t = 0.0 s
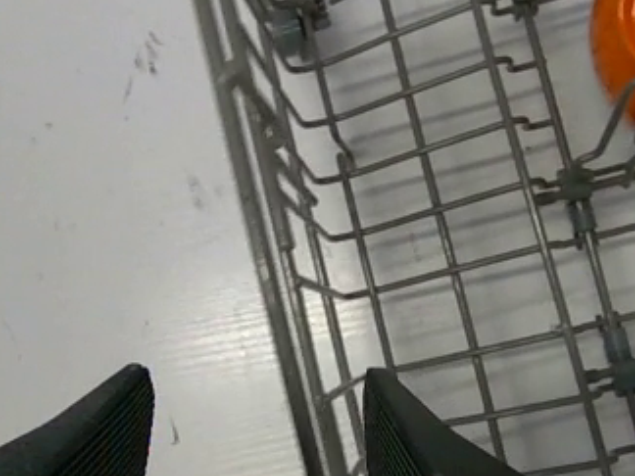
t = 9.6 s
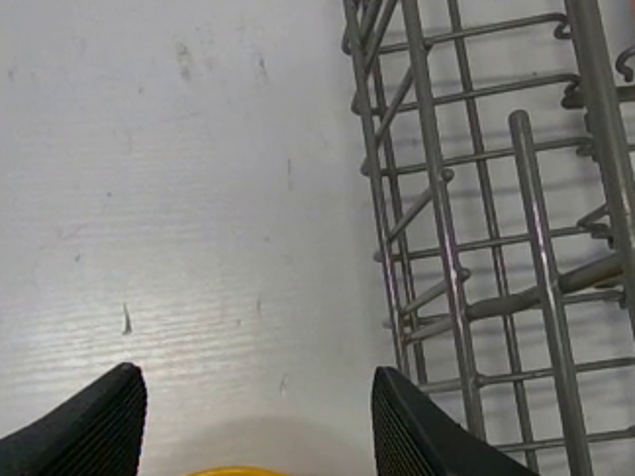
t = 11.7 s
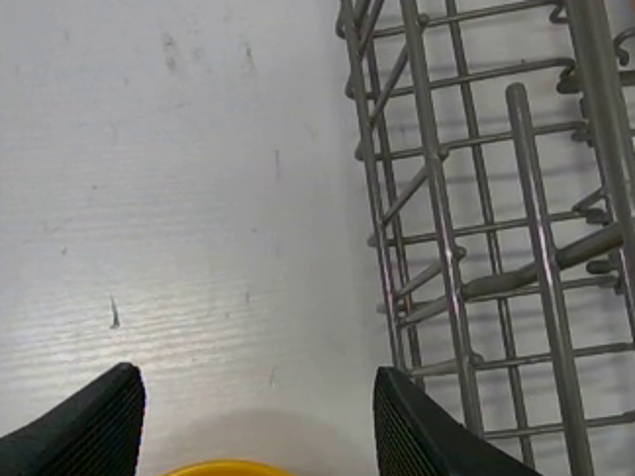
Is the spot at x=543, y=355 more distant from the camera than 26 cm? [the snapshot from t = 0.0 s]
yes
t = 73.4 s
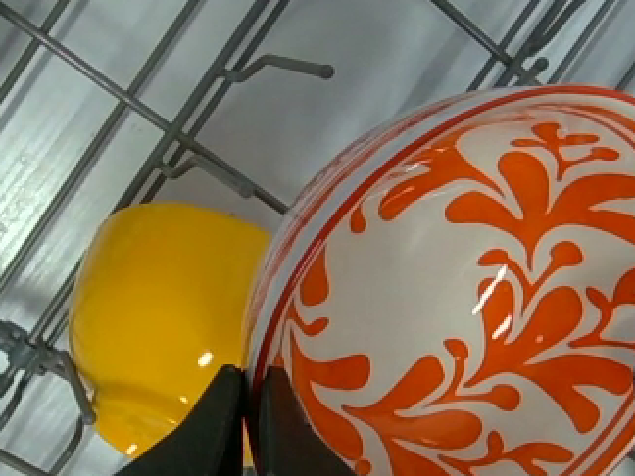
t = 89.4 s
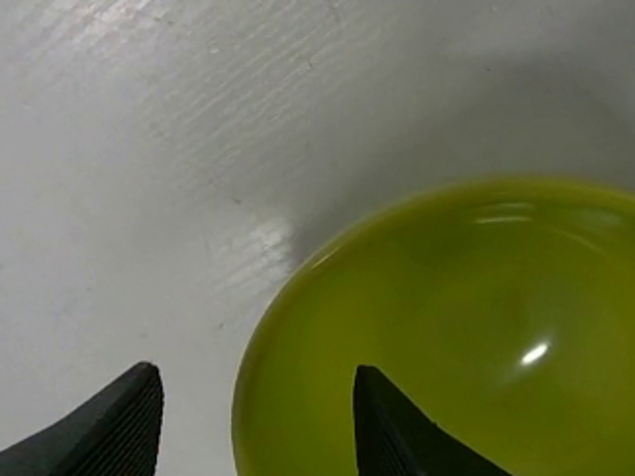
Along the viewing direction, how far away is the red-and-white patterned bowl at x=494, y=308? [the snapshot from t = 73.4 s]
20.6 cm
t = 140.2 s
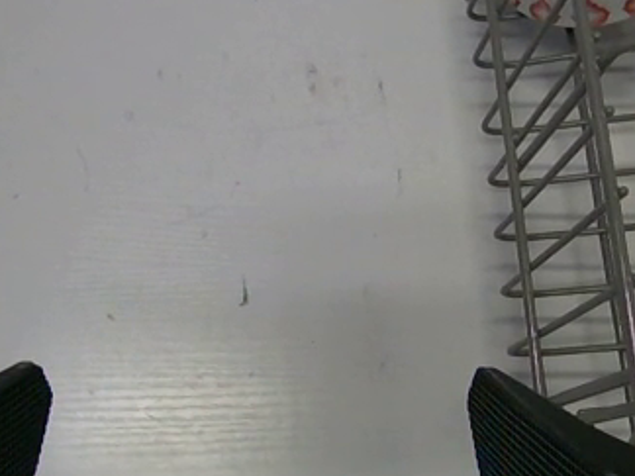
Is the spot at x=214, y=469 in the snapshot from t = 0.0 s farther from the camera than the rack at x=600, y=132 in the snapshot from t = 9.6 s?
yes
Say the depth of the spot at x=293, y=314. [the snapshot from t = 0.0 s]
17.2 cm
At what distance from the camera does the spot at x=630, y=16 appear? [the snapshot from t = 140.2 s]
39.7 cm
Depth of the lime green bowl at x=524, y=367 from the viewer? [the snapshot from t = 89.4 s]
19.6 cm
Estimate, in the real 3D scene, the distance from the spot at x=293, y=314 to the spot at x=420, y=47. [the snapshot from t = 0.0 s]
26.8 cm
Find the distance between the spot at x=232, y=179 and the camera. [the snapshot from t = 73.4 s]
33.4 cm
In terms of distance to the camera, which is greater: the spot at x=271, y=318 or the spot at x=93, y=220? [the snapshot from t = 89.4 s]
the spot at x=93, y=220
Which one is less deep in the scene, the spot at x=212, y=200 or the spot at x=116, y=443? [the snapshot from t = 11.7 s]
the spot at x=116, y=443
